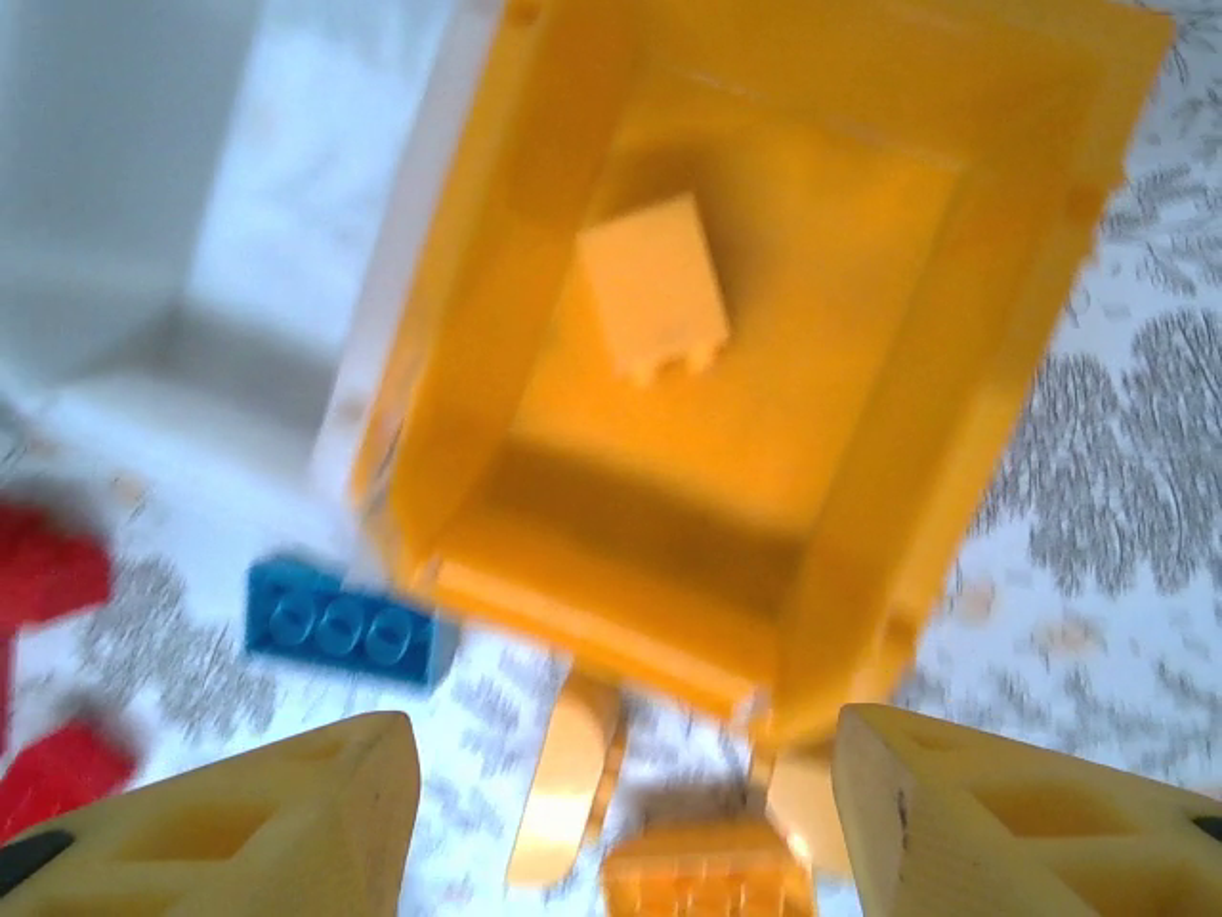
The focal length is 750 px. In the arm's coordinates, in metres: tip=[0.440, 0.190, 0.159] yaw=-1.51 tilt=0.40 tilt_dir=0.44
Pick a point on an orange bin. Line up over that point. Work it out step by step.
Orange bin: at (732, 533)
Where the gripper would land: (689, 541)
Gap right in the picture ≈ 0.013 m
Gap up in the picture ≈ 0.002 m
Picture right, in the arm's axes = (cos(yaw), sin(yaw)) = (cos(-1.51), sin(-1.51)) = (0.061, -0.998)
Picture up, in the arm's axes = (-sin(yaw), cos(yaw)) = (0.998, 0.061)
Move = gap right × picture right + gap up × picture up = 0.013 × (0.061, -0.998) + 0.002 × (0.998, 0.061) = (0.003, -0.013) m
Target = tip + move = (0.440, 0.190) + (0.003, -0.013) = (0.443, 0.177) m
Length of the move = √(0.003² + (-0.013)²) = 0.013 m
Lined up before the move (within 0.02 m)? 0.013 < 0.02, so yes
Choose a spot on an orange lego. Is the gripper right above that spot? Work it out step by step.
Orange lego: at (646, 266)
Where the gripper would land: (689, 541)
Gap right in the picture ≈ -0.008 m
Gap up in the picture ≈ 0.078 m
Picture right, in the arm's axes = (cos(yaw), sin(yaw)) = (cos(-1.51), sin(-1.51)) = (0.061, -0.998)
Picture up, in the arm's axes = (-sin(yaw), cos(yaw)) = (0.998, 0.061)
Move = gap right × picture right + gap up × picture up = -0.008 × (0.061, -0.998) + 0.078 × (0.998, 0.061) = (0.077, 0.013) m
Target = tip + move = (0.440, 0.190) + (0.077, 0.013) = (0.517, 0.203) m
Length of the move = √(0.077² + 0.013²) = 0.078 m
Lined up (within 0.02 m)? 0.078 ≥ 0.02, so no
